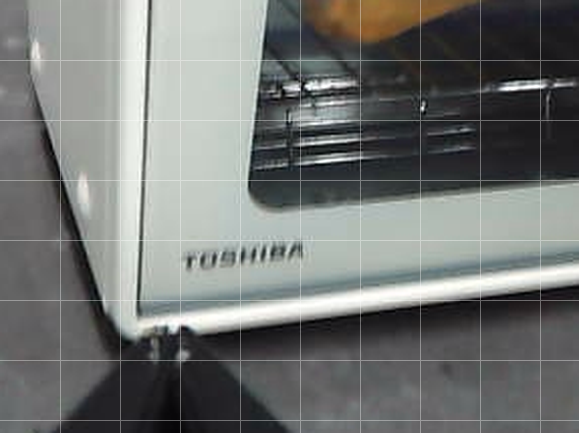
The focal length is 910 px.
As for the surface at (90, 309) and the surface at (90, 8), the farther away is the surface at (90, 309).
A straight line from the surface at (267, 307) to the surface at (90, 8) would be 112 millimetres long.
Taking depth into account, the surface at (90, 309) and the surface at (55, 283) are 21 millimetres apart.
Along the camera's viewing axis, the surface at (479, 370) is 342 millimetres out.
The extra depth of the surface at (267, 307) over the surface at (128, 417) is 203 millimetres.
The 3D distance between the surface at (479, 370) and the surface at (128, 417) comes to 259 millimetres.
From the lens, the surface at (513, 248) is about 330 millimetres away.
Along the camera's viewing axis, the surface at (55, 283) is 350 millimetres out.
